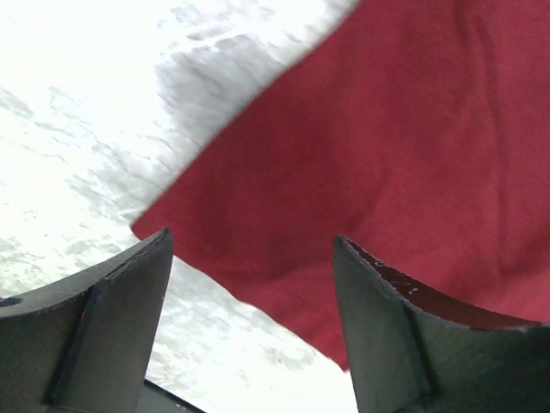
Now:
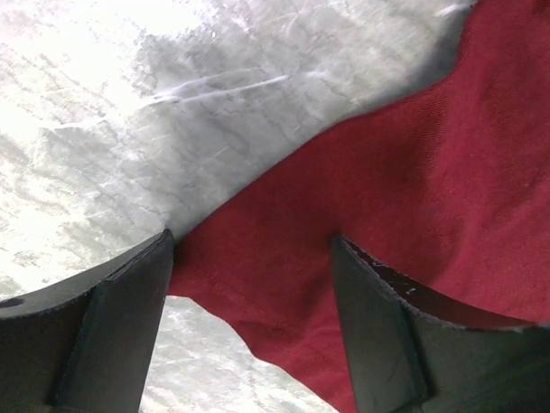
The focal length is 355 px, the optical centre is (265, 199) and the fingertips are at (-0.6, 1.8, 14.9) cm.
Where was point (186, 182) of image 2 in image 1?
[172, 127]
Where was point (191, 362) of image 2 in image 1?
[182, 312]
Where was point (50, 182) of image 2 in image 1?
[53, 134]
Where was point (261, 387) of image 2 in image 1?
[249, 333]
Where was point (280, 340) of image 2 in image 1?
[258, 283]
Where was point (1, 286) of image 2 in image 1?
[3, 245]
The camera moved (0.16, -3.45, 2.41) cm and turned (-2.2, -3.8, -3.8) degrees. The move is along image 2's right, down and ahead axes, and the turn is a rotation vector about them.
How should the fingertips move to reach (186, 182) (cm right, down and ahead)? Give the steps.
Same point in image 1: (172, 127)
Lens distortion: small
With the camera's turn undone = (172, 127) rotated by (2.2, 3.8, 3.8) degrees = (201, 109)
Parallax in y = 109 - 182 = -73 px
Pixels from centre = 109 - 199 = -90 px
Depth = (focal length * move down - pixels from centre * move ahead) / parallax = (355 * (-3.45) - (-90) * 2.41) / (-73) = (-1224.75 - (-216.9)) / (-73) = -1007.85 / (-73) = 13.8 cm
Right of the camera = (x - centre x) * depth / focal length = (186 - 265) * 13.8 / 355 = -3.1 cm
Down from the camera = (y - centre y) * depth / focal length = (182 - 199) * 13.8 / 355 = -0.7 cm
From the fingertips = (right, down, depth) - fingertips = (-3.1, -0.7, 13.8) - (-0.6, 1.8, 14.9) = (-2.5, -2.5, -1.1) cm
Between the fingers? no
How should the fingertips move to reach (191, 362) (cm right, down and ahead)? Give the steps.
Same point in image 1: (182, 312)
Lens distortion: small
With the camera's turn undone = (182, 312) rotated by (2.2, 3.8, 3.8) degrees = (201, 291)
Parallax in y = 291 - 362 = -71 px
Pixels from centre = 291 - 199 = 92 px
Depth = (focal length * move down - pixels from centre * move ahead) / parallax = (355 * (-3.45) - 92 * 2.41) / (-71) = (-1224.75 - 221.72) / (-71) = -1446.47 / (-71) = 20.4 cm
Right of the camera = (x - centre x) * depth / focal length = (191 - 265) * 20.4 / 355 = -4.3 cm
Down from the camera = (y - centre y) * depth / focal length = (362 - 199) * 20.4 / 355 = 9.4 cm
From the fingertips = (right, down, depth) - fingertips = (-4.3, 9.4, 20.4) - (-0.6, 1.8, 14.9) = (-3.7, 7.6, 5.5) cm
Between the fingers? no
